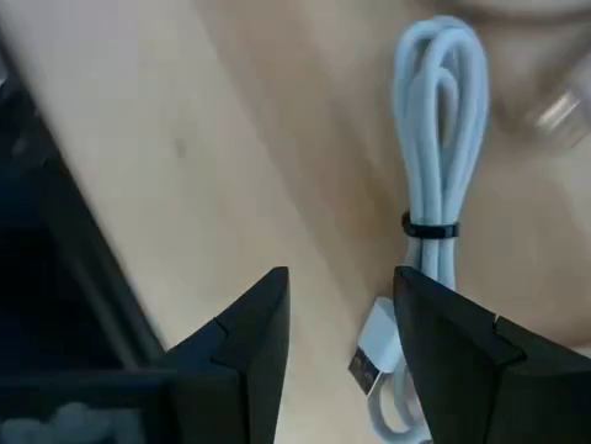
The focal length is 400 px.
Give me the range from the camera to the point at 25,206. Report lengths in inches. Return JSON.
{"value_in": 5.8}
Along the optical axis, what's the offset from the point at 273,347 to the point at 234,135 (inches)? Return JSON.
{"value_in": 1.7}
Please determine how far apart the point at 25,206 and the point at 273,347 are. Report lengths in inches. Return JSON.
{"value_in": 4.7}
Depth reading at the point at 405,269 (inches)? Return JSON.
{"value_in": 4.2}
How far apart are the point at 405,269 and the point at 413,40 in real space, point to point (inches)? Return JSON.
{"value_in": 2.3}
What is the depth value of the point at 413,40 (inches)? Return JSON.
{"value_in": 3.7}
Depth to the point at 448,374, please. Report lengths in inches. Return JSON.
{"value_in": 3.1}
